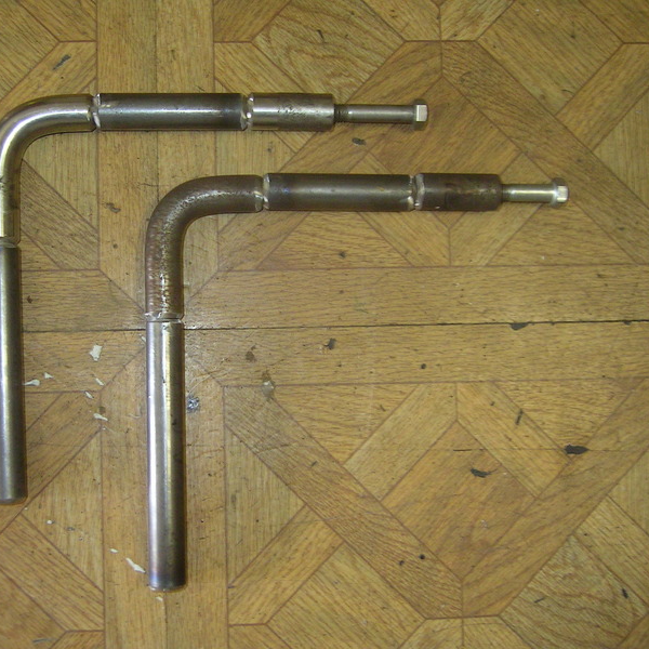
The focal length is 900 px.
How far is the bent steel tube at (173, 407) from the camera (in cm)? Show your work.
Edge pixels: (560, 183), (154, 589)
Actual size ≈ 38.3 cm
Size in pixels = √((560 - 154)² + (589 - 183)²) = 574 px
Distance from the camera = focal length × actual size / size in pixels = 900 × 38.3 / 574 = 60.1 cm
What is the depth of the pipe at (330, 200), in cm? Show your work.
Edge pixels: (560, 183), (154, 589)
Actual size ≈ 38.3 cm
Size in pixels = √((560 - 154)² + (589 - 183)²) = 574 px
Distance from the camera = focal length × actual size / size in pixels = 900 × 38.3 / 574 = 60.1 cm
